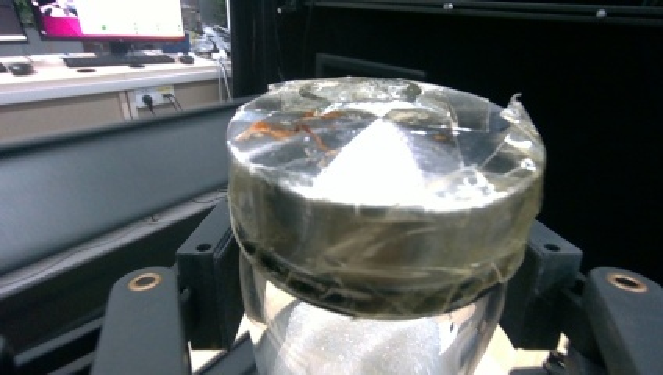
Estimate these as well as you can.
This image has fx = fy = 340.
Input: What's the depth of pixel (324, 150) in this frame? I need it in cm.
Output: 6.3 cm
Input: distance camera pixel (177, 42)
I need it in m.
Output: 1.807 m
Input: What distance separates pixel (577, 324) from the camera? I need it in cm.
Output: 7.2 cm
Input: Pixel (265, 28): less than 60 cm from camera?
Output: No
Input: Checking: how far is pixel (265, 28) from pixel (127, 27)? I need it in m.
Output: 0.889 m
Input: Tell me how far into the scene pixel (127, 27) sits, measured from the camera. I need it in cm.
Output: 162.8 cm
